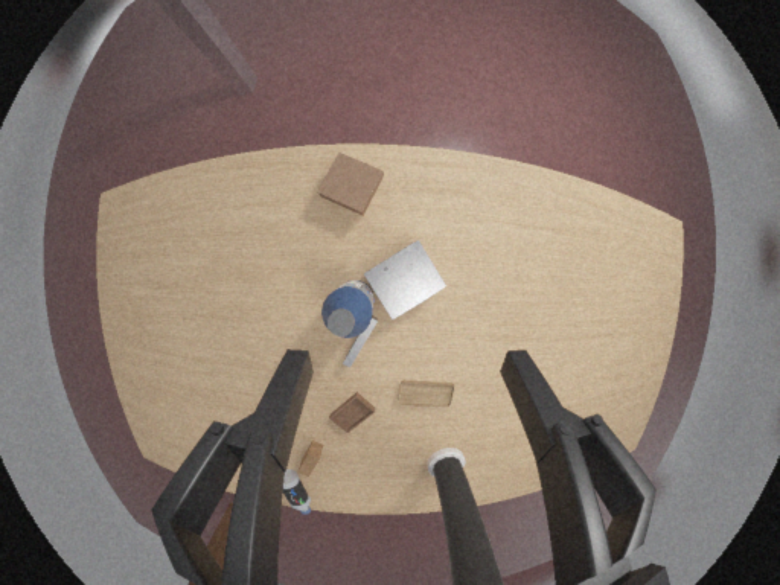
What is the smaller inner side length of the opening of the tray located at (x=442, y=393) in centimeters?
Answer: 5.1 cm
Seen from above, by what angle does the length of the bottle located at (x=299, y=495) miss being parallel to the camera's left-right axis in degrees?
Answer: 80 deg
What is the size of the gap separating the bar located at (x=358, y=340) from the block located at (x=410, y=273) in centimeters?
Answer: 2.5 cm
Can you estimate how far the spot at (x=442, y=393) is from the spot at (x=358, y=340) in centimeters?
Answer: 20.8 cm
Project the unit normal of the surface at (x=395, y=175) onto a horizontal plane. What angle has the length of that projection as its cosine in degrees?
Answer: 90 deg
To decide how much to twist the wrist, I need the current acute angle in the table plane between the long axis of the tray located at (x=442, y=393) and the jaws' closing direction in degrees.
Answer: 6 deg
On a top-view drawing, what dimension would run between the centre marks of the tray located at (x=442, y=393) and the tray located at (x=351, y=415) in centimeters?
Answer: 15.6 cm
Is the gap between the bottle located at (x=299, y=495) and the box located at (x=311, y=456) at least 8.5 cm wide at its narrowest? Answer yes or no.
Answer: no
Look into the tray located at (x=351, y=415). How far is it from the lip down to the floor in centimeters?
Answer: 1.3 cm
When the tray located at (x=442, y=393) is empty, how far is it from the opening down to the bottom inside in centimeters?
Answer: 0.9 cm
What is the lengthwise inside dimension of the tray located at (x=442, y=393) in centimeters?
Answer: 10.6 cm
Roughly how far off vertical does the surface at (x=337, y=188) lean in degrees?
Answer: 90 deg
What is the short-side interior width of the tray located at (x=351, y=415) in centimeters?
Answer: 4.6 cm
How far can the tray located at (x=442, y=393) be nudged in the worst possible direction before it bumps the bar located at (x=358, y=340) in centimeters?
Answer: 10.3 cm
